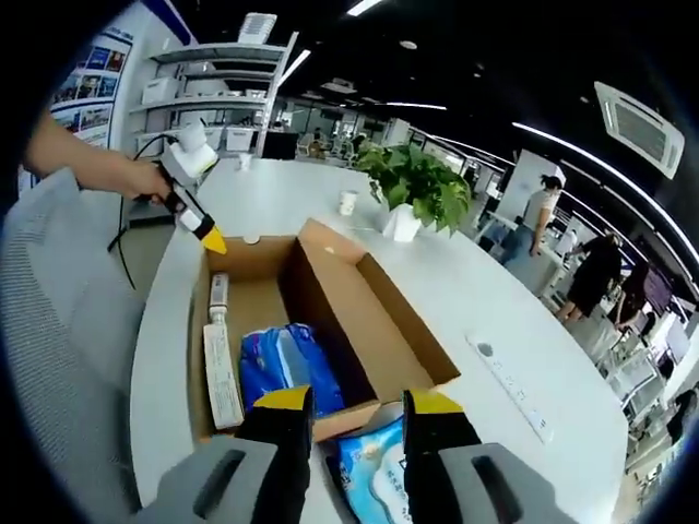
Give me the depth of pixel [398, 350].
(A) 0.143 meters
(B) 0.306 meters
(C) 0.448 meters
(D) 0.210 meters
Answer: (B) 0.306 meters
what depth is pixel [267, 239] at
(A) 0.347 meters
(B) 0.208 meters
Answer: (A) 0.347 meters
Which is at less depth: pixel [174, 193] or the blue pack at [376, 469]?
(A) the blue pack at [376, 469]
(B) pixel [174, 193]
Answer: (A) the blue pack at [376, 469]
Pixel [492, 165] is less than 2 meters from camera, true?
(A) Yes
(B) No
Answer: (B) No
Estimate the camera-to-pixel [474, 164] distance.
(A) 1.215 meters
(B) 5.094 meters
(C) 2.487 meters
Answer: (B) 5.094 meters
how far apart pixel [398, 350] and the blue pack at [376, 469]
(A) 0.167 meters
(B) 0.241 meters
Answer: (A) 0.167 meters
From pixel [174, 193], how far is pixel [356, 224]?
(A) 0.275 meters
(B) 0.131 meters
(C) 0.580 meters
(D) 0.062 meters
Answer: (C) 0.580 meters
